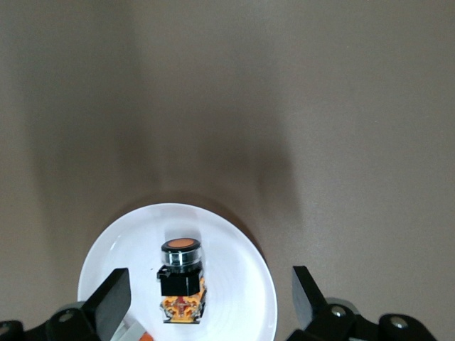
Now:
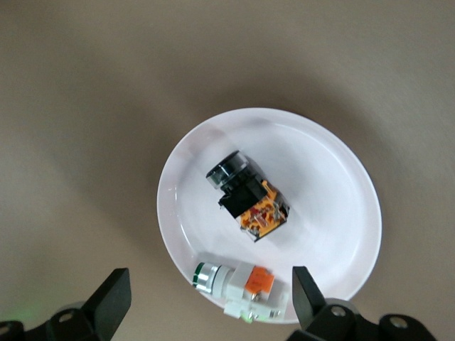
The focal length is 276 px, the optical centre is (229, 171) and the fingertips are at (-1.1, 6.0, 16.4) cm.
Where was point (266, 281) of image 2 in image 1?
out of view
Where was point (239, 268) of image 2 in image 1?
[132, 328]
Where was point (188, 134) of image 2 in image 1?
[171, 203]
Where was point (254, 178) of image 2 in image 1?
[197, 274]
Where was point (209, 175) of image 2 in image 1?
[165, 251]
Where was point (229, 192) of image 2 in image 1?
[172, 273]
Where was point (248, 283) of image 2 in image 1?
out of view
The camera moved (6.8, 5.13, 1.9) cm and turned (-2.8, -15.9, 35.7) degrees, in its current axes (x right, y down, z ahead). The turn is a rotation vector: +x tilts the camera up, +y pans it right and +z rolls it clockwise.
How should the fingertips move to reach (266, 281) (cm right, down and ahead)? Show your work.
In image 1: out of view, so can't triangulate
Estimated depth ≈ 23.4 cm
Right of the camera = (x - centre x) * depth / focal length = (266 - 229) * 23.4 / 276 = 3.1 cm
Down from the camera = (y - centre y) * depth / focal length = (281 - 171) * 23.4 / 276 = 9.3 cm
Offset = (right, down, depth) - fingertips = (3.1, 9.3, 23.4) - (-1.1, 6.0, 16.4) = (4.2, 3.3, 7.0) cm
Between the fingers? no
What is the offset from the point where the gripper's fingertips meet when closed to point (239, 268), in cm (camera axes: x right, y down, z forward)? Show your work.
In image 1: (132, 328)
Lens distortion: small
With the camera's turn undone = (132, 328) rotated by (2.8, 15.9, -35.7) degrees = (309, 313)
Shift in x = 309 - 239 = 70 px
Pixels from centre = 309 - 229 = 80 px
Depth = (focal length * move right - pixels from centre * move ahead) / shift = (276 * 6.8 - 80 * 1.9) / 70 = (1876.8 - 152) / 70 = 1724.8 / 70 = 24.6 cm
Right of the camera = (x - centre x) * depth / focal length = (239 - 229) * 24.6 / 276 = 0.9 cm
Down from the camera = (y - centre y) * depth / focal length = (268 - 171) * 24.6 / 276 = 8.6 cm
Offset = (right, down, depth) - fingertips = (0.9, 8.6, 24.6) - (-1.1, 6.0, 16.4) = (2.0, 2.6, 8.2) cm
Between the fingers? no
